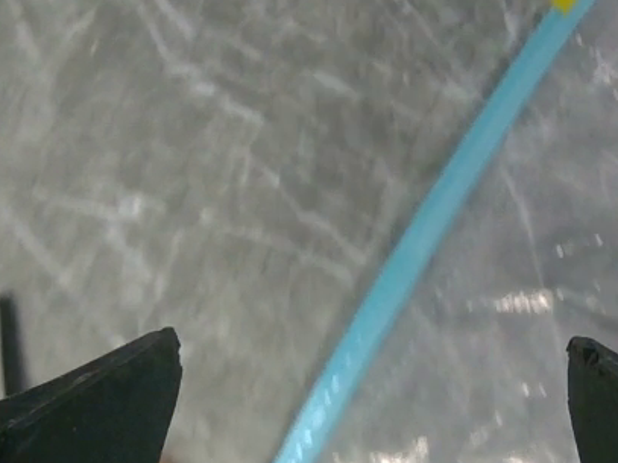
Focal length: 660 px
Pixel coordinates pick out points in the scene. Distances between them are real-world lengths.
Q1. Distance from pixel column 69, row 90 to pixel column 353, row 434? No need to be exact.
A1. approximately 187 millimeters

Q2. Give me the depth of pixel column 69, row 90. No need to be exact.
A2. approximately 293 millimeters

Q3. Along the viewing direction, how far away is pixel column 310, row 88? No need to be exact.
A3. approximately 287 millimeters

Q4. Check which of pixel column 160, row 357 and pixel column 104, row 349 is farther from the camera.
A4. pixel column 104, row 349

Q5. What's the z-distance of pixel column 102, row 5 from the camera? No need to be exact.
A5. approximately 295 millimeters

